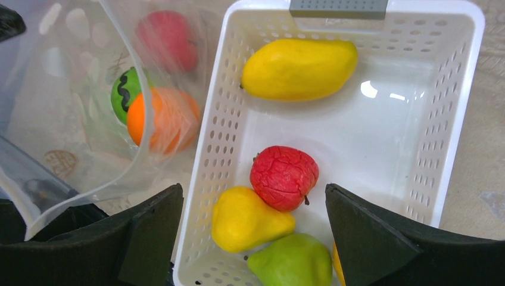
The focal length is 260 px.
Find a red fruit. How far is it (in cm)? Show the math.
Position in the image: (284, 171)
Opposite edges: (255, 157), (308, 193)
Span in pixels = √((308 − 255)² + (193 − 157)²) = 64 px
Real span ≈ 6.2 cm
Distance = focal length × real span ÷ span in pixels = 260 × 6.2 ÷ 64 = 25.2 cm
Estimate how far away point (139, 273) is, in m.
0.094
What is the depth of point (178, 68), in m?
0.327
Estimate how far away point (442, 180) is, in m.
0.183
